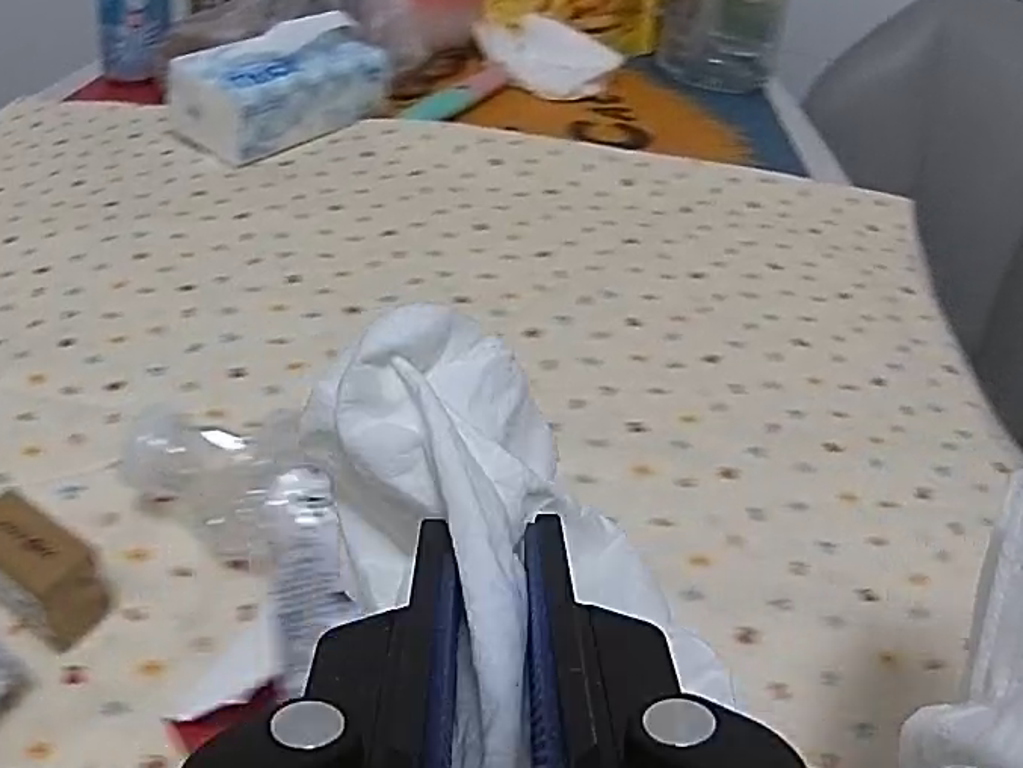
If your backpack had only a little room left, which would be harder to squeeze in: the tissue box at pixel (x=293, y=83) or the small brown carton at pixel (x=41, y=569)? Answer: the tissue box
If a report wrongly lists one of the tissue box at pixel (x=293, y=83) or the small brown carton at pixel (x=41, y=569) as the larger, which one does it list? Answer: the small brown carton
